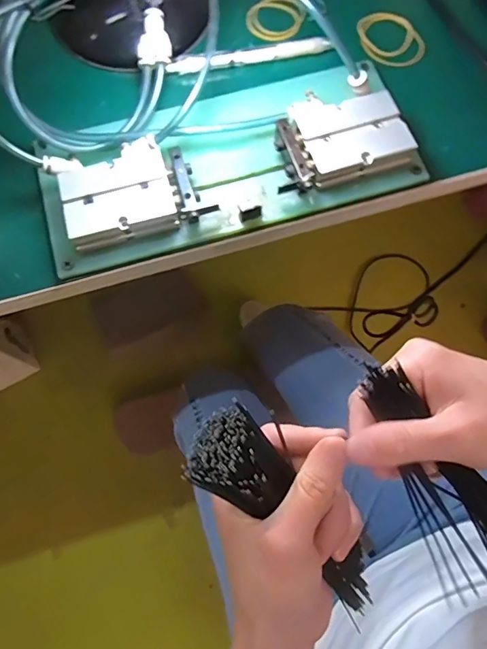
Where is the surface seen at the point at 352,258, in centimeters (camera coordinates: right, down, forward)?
(26.3, -15.8, 111.2)

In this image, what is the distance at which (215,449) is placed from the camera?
21.1 cm

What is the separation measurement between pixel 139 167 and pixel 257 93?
0.12 meters

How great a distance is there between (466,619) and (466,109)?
37.0 centimetres

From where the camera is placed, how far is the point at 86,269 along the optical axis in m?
0.33

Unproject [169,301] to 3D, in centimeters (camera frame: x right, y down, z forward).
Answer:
(-17.2, -5.4, 106.4)

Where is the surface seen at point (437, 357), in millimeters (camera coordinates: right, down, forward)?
(92, 16, 219)

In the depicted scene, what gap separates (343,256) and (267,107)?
30.32 inches

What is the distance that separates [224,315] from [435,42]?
0.78m

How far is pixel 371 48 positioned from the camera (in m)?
0.39

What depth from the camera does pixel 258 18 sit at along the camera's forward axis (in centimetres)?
41.2

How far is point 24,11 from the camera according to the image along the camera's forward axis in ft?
1.03

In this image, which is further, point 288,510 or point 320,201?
point 320,201

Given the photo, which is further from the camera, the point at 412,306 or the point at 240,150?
the point at 412,306

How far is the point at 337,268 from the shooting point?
1.12 metres

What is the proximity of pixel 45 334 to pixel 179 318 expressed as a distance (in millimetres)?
307

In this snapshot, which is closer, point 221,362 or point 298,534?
point 298,534

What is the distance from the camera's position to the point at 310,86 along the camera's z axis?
376 mm

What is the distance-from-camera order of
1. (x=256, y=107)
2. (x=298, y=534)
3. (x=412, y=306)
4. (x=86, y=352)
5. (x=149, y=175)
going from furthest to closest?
1. (x=86, y=352)
2. (x=412, y=306)
3. (x=256, y=107)
4. (x=149, y=175)
5. (x=298, y=534)

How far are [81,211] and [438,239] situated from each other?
95.6cm

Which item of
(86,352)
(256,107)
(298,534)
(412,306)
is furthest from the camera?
(86,352)

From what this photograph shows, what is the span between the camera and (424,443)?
207 mm

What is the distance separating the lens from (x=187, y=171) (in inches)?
13.03
